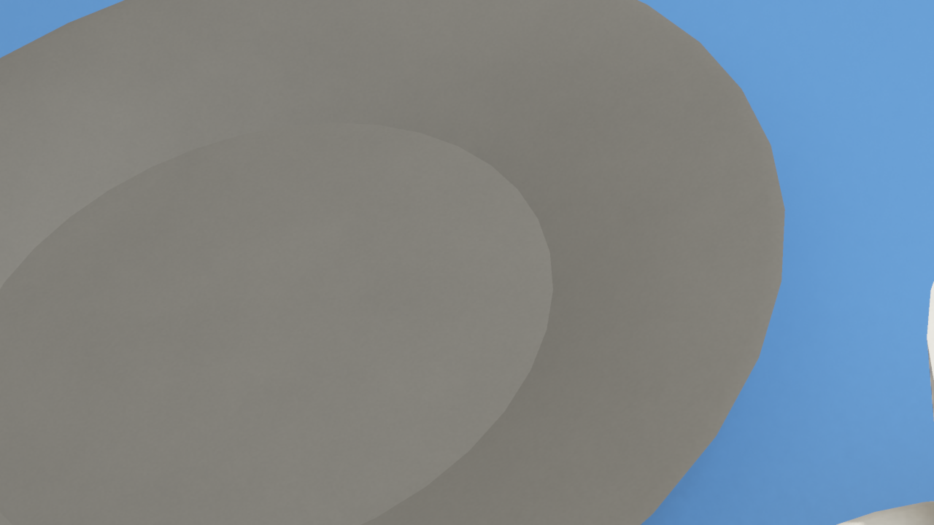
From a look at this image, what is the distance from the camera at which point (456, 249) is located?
0.386 metres

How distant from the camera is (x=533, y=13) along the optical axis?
418 millimetres

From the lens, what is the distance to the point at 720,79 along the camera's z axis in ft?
1.263

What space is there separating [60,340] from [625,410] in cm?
12.1

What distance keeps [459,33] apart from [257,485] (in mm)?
118

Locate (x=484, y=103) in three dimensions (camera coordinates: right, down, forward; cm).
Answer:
(0.4, -3.3, 41.0)

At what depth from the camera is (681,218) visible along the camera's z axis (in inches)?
14.38

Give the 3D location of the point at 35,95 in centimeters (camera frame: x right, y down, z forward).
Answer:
(-9.4, -3.6, 43.6)

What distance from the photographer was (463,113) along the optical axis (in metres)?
0.412

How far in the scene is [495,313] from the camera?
37.1 cm

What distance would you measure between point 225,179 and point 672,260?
0.349 feet

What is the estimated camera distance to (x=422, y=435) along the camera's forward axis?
1.156 ft

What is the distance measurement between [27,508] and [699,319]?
125mm

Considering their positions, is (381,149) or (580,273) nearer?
(580,273)

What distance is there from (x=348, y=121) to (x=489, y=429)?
0.321ft

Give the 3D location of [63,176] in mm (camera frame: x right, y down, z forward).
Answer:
(-86, -18, 424)

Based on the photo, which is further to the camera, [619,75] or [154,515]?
[619,75]

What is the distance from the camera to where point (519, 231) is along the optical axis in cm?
38.6

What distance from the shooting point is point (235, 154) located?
422mm

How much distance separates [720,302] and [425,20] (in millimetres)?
115

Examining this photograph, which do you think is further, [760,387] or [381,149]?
[381,149]
